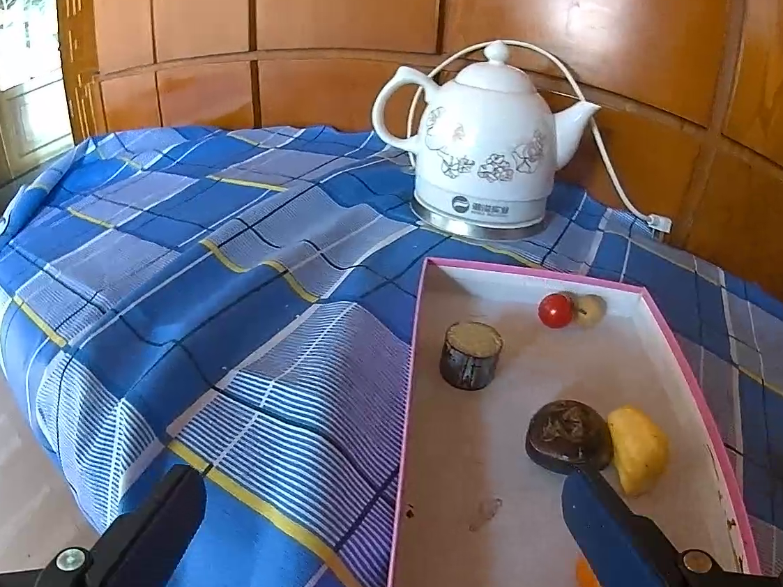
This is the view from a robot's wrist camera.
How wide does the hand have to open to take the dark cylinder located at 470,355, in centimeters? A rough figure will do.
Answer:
3 centimeters
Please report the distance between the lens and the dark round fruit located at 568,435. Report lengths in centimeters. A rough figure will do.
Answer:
20 centimeters
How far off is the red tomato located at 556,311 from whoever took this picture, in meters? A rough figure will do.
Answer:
0.29 meters
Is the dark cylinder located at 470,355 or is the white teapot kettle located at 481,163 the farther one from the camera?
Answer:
The white teapot kettle
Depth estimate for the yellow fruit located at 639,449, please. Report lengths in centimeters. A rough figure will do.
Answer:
19 centimeters
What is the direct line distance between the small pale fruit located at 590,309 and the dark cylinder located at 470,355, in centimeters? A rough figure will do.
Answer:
12 centimeters
